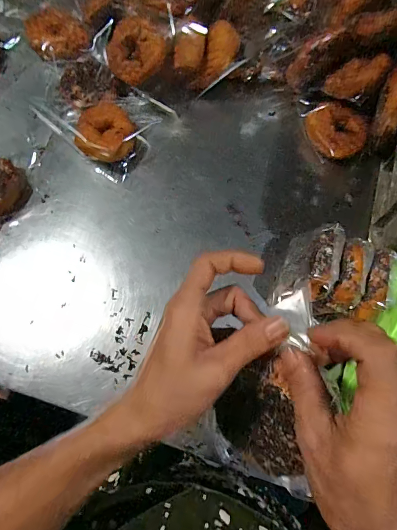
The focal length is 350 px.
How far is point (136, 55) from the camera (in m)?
0.520
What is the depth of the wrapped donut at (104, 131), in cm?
53.4
